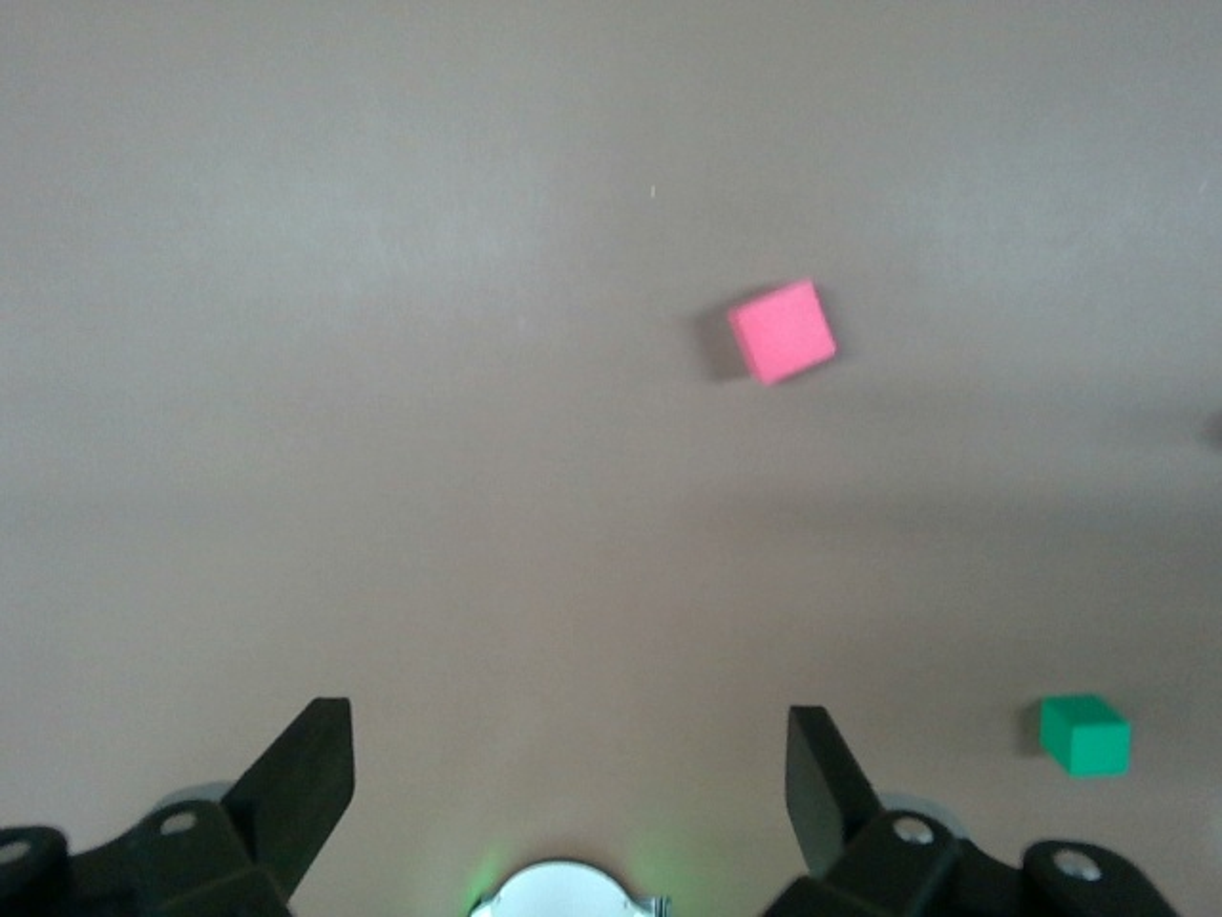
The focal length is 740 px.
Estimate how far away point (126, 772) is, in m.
0.719
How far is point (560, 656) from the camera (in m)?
0.681
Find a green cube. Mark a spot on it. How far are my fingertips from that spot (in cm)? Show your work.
Where the fingertips would meet: at (570, 746), depth ≈ 16.4 cm
Green cube: at (1083, 734), depth ≈ 63.1 cm
Ahead = object depth − fingertip depth = 63.1 − 16.4 = 46.7 cm
Right of the fingertips ≈ 41.2 cm
Down from the fingertips ≈ 16.8 cm
Distance = √(ahead² + right² + down²) = √(46.7² + 41.2² + 16.8²) = 64.5 cm
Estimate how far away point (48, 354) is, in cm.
62.9
